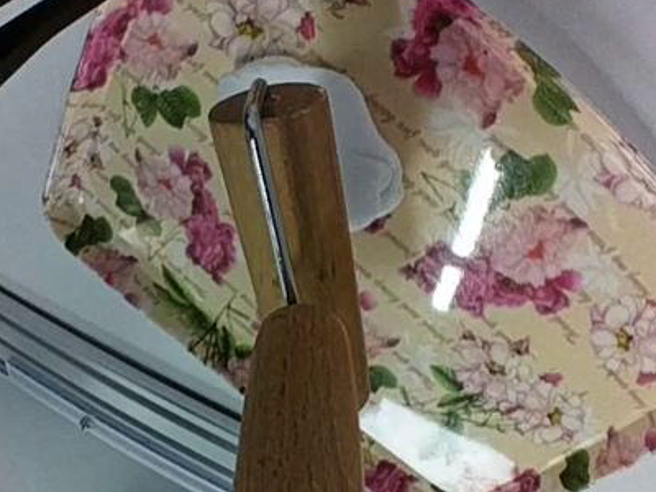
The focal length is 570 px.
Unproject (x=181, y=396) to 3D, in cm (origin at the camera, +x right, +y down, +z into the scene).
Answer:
(-9.0, 9.1, 32.9)

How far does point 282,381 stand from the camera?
0.11 metres

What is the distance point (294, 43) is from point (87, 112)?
11.3 cm

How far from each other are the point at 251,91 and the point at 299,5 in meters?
0.07

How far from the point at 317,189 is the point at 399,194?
0.248 feet

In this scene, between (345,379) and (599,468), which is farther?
(599,468)

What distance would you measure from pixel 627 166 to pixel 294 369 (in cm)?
13.7

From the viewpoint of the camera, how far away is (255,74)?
20.4cm

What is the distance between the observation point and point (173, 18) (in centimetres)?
21.0

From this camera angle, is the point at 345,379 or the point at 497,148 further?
the point at 497,148

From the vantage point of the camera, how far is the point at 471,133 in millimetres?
191

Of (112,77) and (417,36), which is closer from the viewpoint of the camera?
(417,36)

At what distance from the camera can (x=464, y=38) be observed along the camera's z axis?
0.577 feet

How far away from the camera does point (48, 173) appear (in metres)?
0.28

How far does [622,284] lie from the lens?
0.20m

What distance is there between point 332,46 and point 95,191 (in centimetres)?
15.0

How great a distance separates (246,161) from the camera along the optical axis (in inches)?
5.08

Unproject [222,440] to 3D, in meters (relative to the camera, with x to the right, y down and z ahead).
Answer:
(-0.064, 0.119, 0.328)

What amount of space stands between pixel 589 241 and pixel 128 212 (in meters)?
0.21

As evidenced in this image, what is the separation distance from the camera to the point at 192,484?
360 millimetres

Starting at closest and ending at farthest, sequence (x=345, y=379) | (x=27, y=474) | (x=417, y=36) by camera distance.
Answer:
(x=345, y=379) → (x=417, y=36) → (x=27, y=474)

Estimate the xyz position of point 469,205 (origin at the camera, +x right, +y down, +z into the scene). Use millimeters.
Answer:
(52, -15, 204)

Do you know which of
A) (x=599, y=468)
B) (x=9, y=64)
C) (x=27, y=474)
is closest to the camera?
(x=9, y=64)
